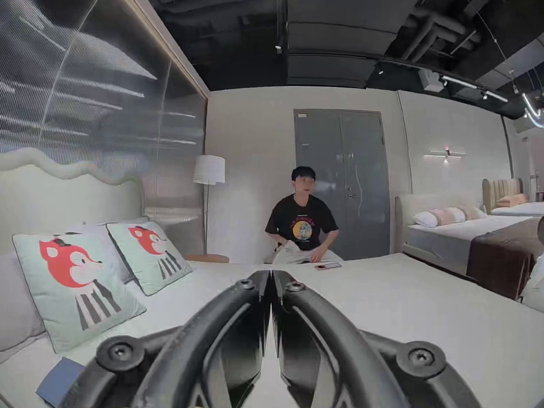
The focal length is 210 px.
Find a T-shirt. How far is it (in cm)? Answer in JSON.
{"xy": [300, 224], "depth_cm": 164.8}
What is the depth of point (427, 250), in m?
1.99
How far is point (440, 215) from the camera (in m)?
2.24
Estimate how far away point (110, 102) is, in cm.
106.3
